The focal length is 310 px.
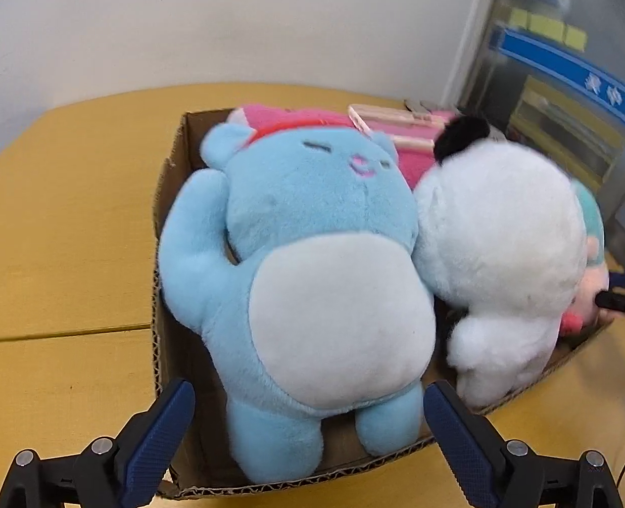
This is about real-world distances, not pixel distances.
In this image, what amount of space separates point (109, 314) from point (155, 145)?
0.326 metres

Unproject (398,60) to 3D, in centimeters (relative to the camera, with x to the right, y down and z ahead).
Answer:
(27.6, -63.3, 83.2)

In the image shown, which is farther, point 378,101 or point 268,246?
point 378,101

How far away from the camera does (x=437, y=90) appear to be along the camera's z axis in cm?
93.4

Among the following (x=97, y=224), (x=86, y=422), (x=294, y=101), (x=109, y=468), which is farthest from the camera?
(x=294, y=101)

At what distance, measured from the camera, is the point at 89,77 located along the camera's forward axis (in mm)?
579

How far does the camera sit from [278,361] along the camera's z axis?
10.8 centimetres

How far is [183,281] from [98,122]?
637 millimetres

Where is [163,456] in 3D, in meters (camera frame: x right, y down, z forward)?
(-0.048, 0.063, 0.074)

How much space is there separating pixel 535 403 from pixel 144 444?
327 mm

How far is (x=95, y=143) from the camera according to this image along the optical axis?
16.88 inches

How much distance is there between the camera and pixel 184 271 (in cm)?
12.2

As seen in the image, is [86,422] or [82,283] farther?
[82,283]

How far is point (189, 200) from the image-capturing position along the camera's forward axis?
0.433 ft

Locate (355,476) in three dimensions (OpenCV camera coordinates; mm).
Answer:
(30, 146, 165)

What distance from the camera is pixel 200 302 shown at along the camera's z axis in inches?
4.69

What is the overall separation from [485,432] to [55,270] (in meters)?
0.351

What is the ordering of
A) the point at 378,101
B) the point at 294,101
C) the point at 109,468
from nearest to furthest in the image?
the point at 109,468 → the point at 294,101 → the point at 378,101

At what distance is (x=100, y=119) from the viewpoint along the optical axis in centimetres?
51.9

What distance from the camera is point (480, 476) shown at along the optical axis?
0.190ft

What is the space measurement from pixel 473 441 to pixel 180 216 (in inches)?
5.60

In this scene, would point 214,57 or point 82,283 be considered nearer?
point 82,283

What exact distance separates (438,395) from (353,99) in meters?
0.874
